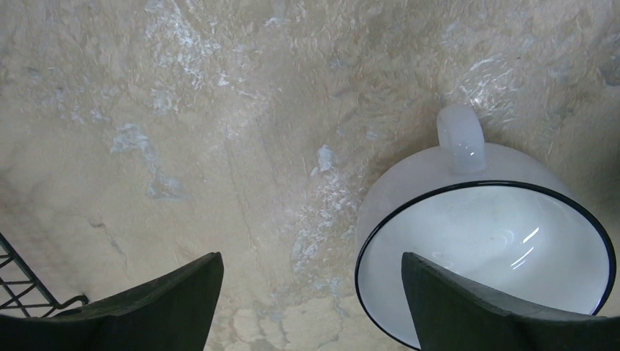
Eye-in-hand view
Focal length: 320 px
> Should the mug go down or up in the frame in order to reach the handle?
Up
> Would the fingertips move past the handle with the gripper advancing 50 millimeters? (yes/no)
Yes
> Answer right or left: which side of the gripper is the handle on in the image?
Right
> Which way must the mug move, left or right in the image, to line up with the gripper?
Left
